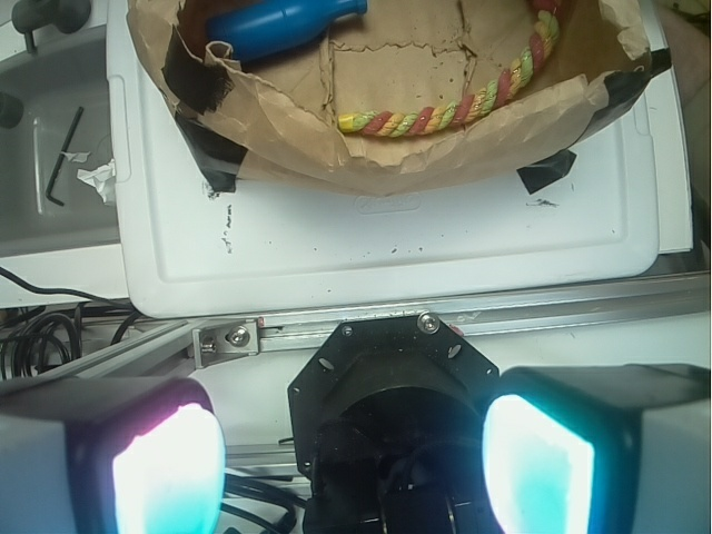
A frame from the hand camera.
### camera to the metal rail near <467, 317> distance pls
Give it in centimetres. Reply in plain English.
Maybe 28.6 centimeters.

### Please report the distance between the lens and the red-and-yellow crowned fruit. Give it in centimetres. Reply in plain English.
I'd need a view that shows the red-and-yellow crowned fruit, and this one doesn't.

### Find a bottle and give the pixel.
<285, 23>

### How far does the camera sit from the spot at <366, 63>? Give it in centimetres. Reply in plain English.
It's about 26.5 centimeters away.

